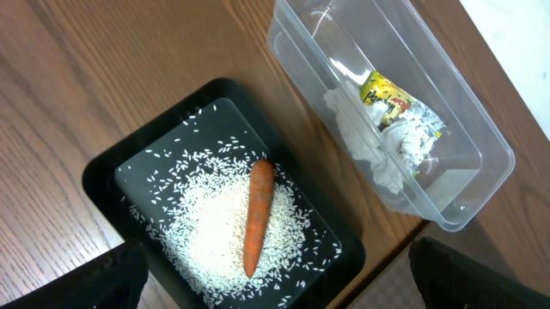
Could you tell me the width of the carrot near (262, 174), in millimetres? 23
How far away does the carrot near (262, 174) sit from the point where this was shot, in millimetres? 313
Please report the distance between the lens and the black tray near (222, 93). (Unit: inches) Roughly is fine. 13
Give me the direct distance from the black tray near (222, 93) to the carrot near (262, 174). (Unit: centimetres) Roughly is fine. 11
